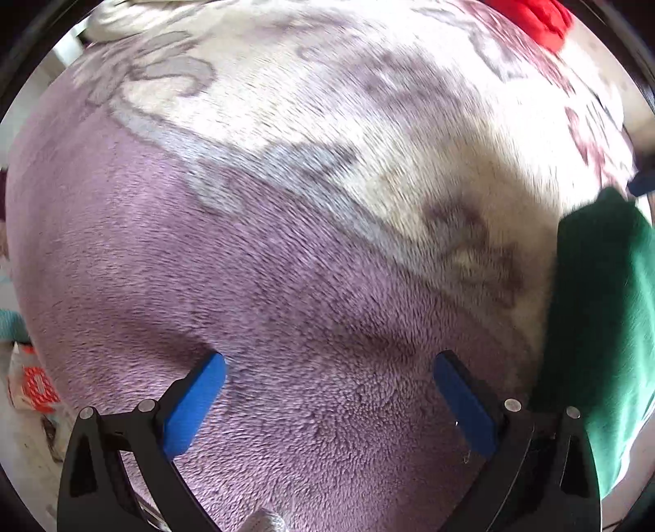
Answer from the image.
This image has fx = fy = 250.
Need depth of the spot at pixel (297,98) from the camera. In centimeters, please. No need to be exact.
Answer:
around 15 centimeters
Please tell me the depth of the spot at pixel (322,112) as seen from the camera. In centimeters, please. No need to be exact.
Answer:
around 15 centimeters
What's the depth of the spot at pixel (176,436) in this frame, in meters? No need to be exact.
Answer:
around 0.06 meters
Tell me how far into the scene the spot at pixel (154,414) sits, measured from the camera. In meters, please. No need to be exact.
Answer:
around 0.06 meters
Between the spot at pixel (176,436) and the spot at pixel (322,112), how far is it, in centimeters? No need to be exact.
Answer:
around 20 centimeters
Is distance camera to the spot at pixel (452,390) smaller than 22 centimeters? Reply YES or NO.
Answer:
YES
